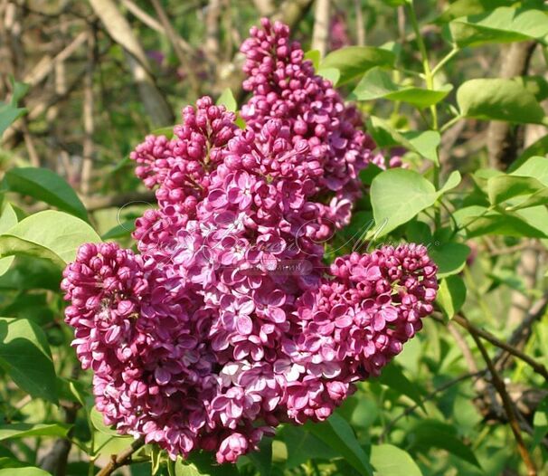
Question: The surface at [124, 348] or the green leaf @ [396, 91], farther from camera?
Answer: green leaf @ [396, 91]

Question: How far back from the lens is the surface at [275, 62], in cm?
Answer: 70.3

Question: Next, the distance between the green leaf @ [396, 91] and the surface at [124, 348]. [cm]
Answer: 24.7

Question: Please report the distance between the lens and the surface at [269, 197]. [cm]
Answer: 59.7

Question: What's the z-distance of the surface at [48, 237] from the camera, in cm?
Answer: 63.6

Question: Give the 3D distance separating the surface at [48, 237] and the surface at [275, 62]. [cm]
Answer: 16.0

